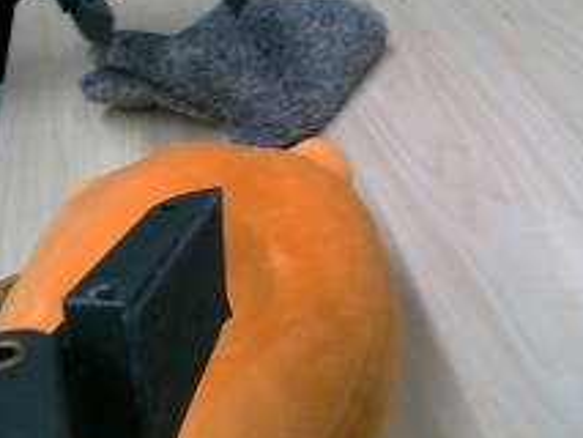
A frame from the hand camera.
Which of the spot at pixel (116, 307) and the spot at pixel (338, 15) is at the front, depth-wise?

the spot at pixel (116, 307)

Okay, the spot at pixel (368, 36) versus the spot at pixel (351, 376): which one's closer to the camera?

the spot at pixel (351, 376)

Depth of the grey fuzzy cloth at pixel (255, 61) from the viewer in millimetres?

~357 millimeters

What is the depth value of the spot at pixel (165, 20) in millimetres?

~460 millimeters

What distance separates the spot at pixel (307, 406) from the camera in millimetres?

~146 millimeters

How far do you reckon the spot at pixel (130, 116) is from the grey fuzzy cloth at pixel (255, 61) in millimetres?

~89 millimeters

